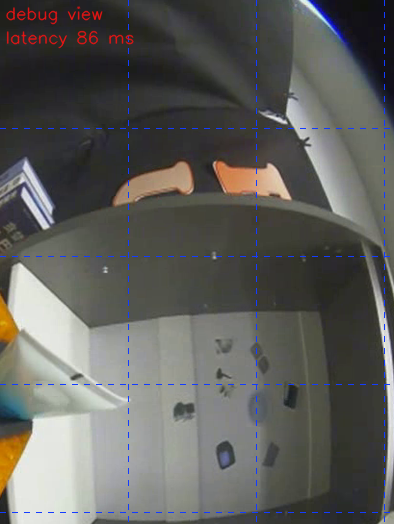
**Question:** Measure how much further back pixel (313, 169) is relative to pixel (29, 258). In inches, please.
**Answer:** Pixel (313, 169) is 32.9 inches farther back.

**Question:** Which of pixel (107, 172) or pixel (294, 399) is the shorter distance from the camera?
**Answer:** Going with pixel (294, 399).

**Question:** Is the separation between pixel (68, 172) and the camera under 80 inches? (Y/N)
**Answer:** Y

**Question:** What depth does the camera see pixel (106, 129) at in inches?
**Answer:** About 40.7 inches.

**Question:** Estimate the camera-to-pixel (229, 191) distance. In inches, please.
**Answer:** I'd estimate 38.5 inches.

